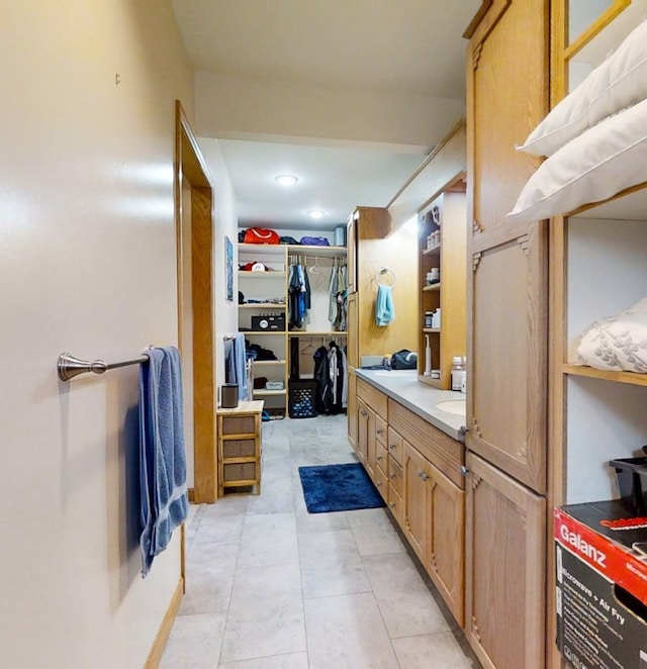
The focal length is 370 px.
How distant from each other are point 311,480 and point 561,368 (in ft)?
8.07

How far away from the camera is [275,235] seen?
16.6ft

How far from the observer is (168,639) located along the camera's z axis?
1483mm

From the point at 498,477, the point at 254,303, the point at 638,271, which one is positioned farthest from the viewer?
the point at 254,303

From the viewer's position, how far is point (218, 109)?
2096mm

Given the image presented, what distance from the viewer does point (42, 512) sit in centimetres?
71

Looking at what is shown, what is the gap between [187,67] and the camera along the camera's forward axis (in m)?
1.91

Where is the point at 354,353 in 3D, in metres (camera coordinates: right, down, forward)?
(0.31, 0.19, 3.70)

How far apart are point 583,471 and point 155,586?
4.95 ft

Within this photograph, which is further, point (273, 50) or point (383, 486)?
point (383, 486)

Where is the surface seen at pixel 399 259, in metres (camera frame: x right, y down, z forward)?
(0.75, -0.74, 3.58)

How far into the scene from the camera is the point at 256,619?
1.59 m

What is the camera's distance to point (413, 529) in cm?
189

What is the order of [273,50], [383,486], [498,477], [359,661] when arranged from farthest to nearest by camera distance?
[383,486], [273,50], [359,661], [498,477]

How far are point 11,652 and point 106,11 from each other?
4.78ft

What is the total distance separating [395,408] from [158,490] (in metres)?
1.42

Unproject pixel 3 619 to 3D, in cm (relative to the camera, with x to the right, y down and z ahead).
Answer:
(-53, 47, 61)

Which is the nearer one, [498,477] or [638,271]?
[638,271]

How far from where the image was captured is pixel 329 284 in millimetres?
5570

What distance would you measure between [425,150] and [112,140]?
1956mm

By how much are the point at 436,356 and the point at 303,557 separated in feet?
5.12

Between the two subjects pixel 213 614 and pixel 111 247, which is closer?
pixel 111 247

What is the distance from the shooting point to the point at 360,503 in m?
2.62
